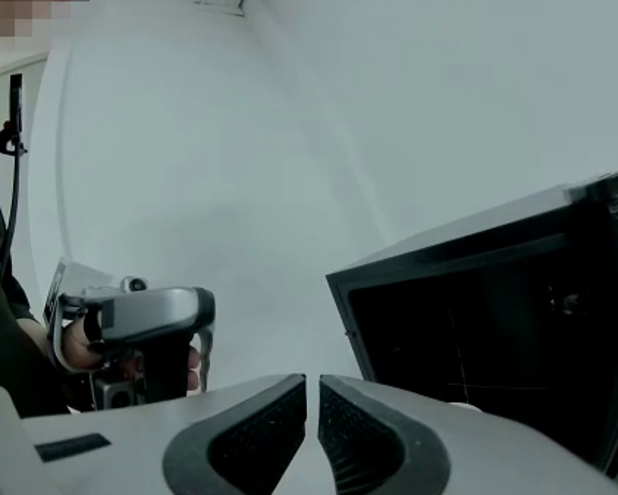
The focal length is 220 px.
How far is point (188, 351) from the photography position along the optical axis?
0.142 meters

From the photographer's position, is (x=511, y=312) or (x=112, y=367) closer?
(x=112, y=367)

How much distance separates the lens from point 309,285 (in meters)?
0.726

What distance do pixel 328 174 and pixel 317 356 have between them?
0.726 meters

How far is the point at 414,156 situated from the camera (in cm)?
64.7

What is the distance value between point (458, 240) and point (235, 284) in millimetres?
556

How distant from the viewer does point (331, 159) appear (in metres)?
0.917

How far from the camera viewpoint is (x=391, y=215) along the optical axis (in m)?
0.761

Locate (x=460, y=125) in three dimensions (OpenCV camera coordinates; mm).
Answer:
(418, -349, 516)

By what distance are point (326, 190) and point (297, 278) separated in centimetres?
39.0

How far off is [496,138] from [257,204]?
2.365 feet

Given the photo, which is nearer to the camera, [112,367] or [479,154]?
[112,367]

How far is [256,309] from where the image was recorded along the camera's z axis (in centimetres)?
61.7

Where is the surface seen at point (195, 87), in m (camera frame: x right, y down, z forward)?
(-0.440, -0.641, 0.731)

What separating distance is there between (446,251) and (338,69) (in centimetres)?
89.8

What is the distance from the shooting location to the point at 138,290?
0.595 ft

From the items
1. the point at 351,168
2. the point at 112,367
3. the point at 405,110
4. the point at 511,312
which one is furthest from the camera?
the point at 351,168

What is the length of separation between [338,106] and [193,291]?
0.929 metres

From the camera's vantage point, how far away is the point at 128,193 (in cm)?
52.2

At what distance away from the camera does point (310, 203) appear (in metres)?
0.827

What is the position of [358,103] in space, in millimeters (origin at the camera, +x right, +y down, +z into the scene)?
(182, -534, 745)

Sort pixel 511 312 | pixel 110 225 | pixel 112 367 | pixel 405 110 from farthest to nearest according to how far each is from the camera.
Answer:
pixel 405 110 → pixel 110 225 → pixel 511 312 → pixel 112 367

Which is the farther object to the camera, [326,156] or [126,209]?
[326,156]
